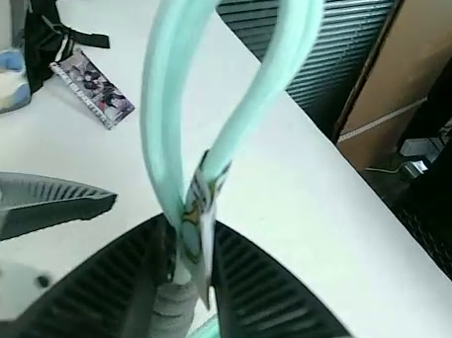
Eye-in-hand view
object length the small card @ [84, 79]: 3.7 inches
estimated depth of the small tag @ [199, 215]: 4.7 inches
range to the small card @ [84, 79]: 20.5 inches
